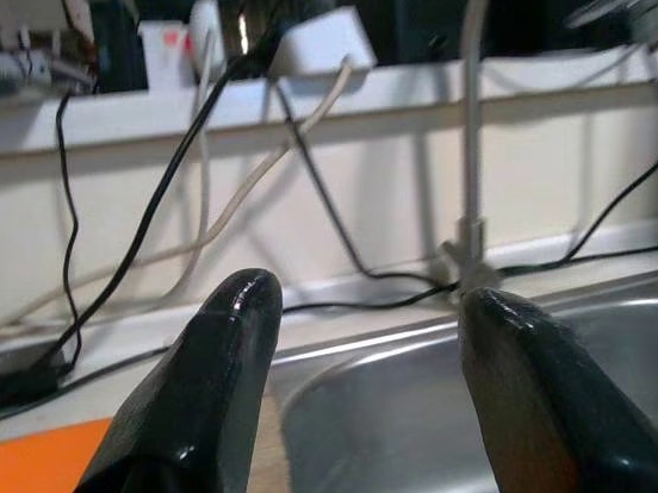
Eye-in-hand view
I want to know how far the surface at (x=521, y=239) is from the camera. Answer in cm. Number only.
=> 56.4
Which one's nearer, the surface at (x=146, y=107) or the surface at (x=285, y=266)?
=> surface at (x=146, y=107)
From the camera, how far is the surface at (x=97, y=97)? Answer in cm. Number only.
=> 39.8
Tell me how far into the scene the surface at (x=50, y=372) sits, measured from the camera. Answer in cm. Number only.
=> 40.5
Tell me the distance between the camera and the surface at (x=399, y=422). Answer in cm. Number only.
=> 44.6
The surface at (x=169, y=133) is how far from the camera? Answer in cm. Number only.
=> 41.4
